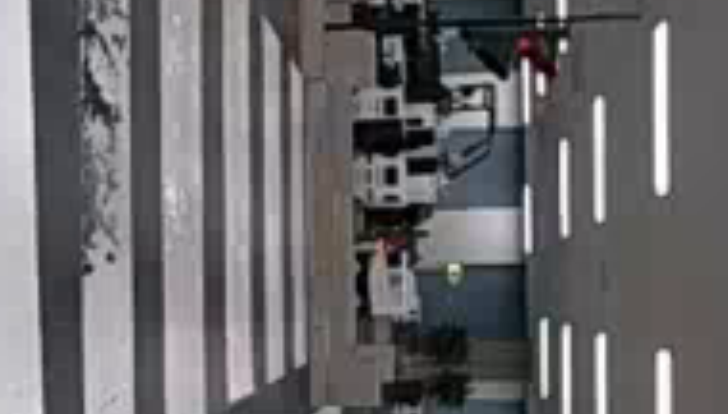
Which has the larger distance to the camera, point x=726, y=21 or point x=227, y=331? Point x=726, y=21
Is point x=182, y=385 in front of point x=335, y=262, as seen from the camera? Yes
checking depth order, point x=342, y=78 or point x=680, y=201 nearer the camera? Point x=680, y=201
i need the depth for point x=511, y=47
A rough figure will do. 6.6 m
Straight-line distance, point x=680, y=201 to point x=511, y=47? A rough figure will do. 1.7 m
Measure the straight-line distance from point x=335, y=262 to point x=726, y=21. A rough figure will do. 3.5 m
